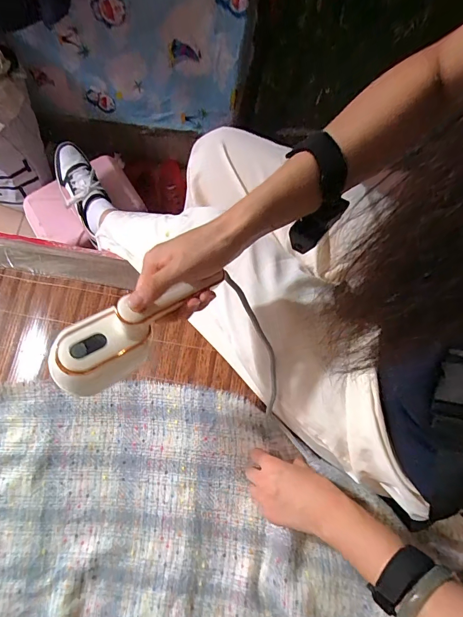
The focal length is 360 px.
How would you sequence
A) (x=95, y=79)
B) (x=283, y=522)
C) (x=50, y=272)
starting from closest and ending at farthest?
(x=283, y=522)
(x=50, y=272)
(x=95, y=79)

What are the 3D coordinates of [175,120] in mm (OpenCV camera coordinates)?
(-164, -479, 1037)

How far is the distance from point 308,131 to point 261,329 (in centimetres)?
80.5

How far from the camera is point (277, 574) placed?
17.26 inches

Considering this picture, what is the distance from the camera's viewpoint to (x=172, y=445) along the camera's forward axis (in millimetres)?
516

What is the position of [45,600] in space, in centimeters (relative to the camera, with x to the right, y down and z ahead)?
(-25.7, 41.0, 40.8)

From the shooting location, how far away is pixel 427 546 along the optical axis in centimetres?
48.7

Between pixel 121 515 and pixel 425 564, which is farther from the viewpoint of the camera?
pixel 121 515

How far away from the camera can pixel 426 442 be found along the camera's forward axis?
38.4 cm

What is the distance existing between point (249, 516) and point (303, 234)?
15.16 inches

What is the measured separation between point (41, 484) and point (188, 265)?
1.330ft

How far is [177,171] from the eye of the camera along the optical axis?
1.143m

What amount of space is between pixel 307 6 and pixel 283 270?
61.4 cm

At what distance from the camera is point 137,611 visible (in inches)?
16.67

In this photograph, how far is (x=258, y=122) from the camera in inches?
40.10

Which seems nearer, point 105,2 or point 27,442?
point 27,442

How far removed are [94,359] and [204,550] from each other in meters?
0.334

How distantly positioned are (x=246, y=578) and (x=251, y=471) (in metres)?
0.147

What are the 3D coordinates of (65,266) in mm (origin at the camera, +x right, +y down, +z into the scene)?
(-293, -68, 608)

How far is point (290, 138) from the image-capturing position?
1081 millimetres

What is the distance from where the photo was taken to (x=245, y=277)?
496 mm

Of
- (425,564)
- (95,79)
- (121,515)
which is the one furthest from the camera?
(95,79)

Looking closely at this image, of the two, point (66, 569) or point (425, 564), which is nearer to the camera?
point (425, 564)
